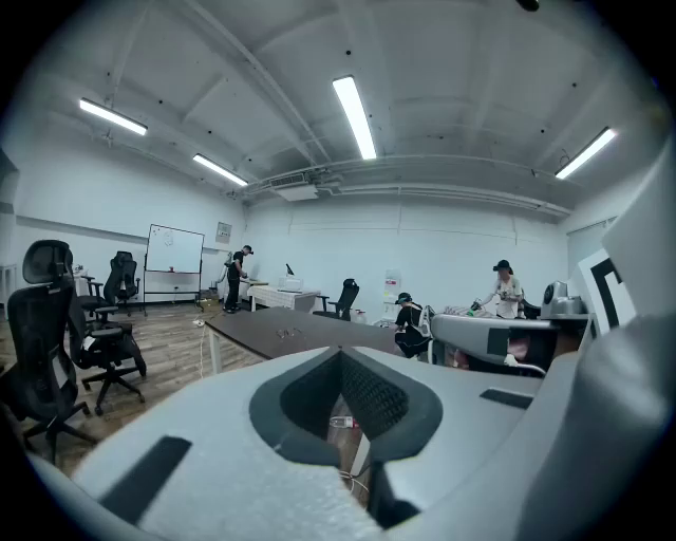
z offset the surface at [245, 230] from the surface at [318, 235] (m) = 0.89
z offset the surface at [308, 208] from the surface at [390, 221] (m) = 0.69
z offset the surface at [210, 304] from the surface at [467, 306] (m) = 1.00
